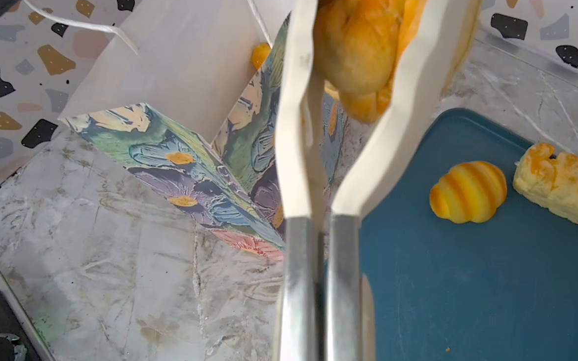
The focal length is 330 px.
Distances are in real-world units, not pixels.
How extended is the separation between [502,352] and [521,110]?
0.303m

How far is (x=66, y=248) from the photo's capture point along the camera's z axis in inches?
19.88

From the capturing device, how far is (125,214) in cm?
50.7

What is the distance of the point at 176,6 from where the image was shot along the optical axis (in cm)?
28.5

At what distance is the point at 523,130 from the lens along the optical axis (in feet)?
1.390

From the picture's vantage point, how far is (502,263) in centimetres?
35.6

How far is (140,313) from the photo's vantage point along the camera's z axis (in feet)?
1.440

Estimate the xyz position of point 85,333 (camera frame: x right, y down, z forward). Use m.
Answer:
(-0.254, 0.181, 0.444)

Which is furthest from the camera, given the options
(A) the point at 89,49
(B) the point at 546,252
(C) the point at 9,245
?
(A) the point at 89,49

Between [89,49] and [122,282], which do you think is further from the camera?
[89,49]

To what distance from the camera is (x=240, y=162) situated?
0.677 ft

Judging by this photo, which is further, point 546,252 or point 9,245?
point 9,245

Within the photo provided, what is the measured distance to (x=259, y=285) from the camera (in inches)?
16.45

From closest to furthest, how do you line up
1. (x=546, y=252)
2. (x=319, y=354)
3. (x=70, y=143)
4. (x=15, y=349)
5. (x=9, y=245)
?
(x=319, y=354), (x=546, y=252), (x=15, y=349), (x=9, y=245), (x=70, y=143)

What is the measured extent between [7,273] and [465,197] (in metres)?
0.623

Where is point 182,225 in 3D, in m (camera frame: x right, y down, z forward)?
(-0.146, 0.060, 0.480)

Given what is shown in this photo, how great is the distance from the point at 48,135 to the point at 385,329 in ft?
2.183

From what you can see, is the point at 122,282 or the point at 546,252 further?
the point at 122,282

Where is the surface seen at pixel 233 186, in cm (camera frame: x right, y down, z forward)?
(-3.6, 0.4, 22.7)

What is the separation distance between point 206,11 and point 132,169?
0.482 ft

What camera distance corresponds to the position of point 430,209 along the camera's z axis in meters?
0.402

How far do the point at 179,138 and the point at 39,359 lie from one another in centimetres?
39.9

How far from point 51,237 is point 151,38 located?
0.385m
